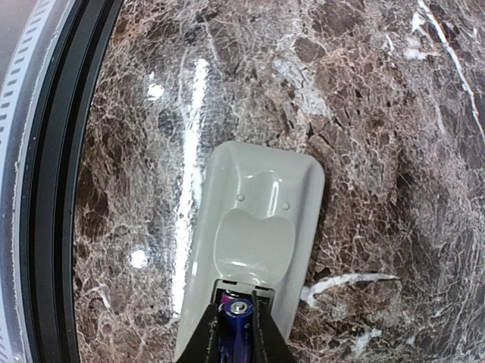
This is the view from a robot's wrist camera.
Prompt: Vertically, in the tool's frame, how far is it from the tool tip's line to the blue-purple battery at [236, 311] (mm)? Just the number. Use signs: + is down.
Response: -10

